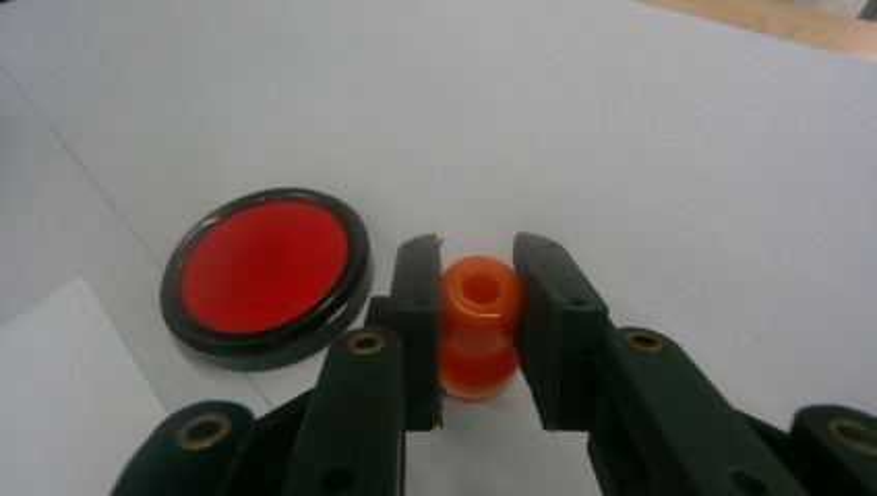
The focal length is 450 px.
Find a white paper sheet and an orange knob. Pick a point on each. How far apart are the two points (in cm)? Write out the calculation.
White paper sheet: pixel (81, 408), depth ≈ 13.4 cm
Orange knob: pixel (482, 292), depth ≈ 9.4 cm
Difference in the image plane ≈ 12.2 cm
Depth difference = 13.4 - 9.4 = 4.0 cm
Total distance = √(difference in the image plane² + depth difference²) = √(12.2² + 4.0²) = 12.8 cm
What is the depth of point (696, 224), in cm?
16.1
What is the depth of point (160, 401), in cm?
13.3
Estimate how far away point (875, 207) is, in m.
0.160
